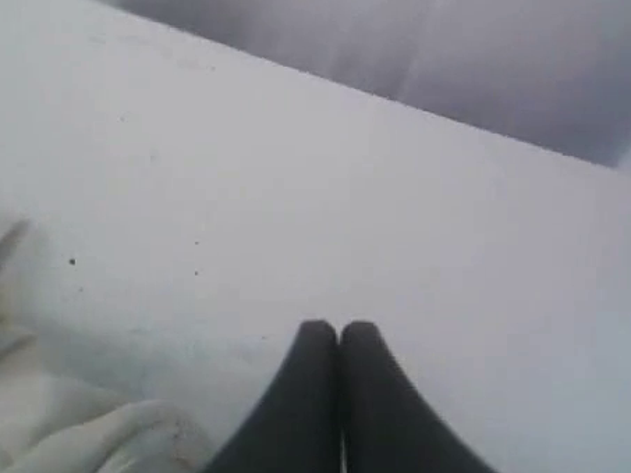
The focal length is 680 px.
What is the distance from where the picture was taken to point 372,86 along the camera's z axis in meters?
0.66

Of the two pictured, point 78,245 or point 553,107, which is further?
point 553,107

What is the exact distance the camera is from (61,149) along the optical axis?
50.1 centimetres

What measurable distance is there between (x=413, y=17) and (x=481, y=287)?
9.62 inches

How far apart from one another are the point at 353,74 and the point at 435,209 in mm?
182

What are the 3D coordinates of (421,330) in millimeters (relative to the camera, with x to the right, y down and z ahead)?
(74, 65, 481)

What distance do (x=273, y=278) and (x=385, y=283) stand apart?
0.08 m

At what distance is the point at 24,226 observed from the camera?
46.2 cm

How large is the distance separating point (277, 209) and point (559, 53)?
0.28 meters

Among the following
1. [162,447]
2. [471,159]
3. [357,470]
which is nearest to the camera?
[357,470]

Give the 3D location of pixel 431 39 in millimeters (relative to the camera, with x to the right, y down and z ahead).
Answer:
(103, -176, 602)

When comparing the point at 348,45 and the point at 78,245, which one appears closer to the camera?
the point at 78,245

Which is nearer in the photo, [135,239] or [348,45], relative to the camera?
[135,239]

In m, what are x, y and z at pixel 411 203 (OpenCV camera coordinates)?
(0.077, -0.026, 0.544)

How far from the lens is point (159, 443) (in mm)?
405

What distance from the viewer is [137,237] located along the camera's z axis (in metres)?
0.47

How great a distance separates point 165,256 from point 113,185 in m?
0.07

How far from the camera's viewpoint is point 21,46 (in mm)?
547

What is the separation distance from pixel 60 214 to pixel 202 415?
0.557 feet

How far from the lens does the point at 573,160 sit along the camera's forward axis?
61.3 centimetres

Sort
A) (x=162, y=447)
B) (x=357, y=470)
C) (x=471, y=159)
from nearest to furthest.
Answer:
(x=357, y=470) < (x=162, y=447) < (x=471, y=159)

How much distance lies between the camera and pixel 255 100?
0.57 m

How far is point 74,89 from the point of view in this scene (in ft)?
1.75
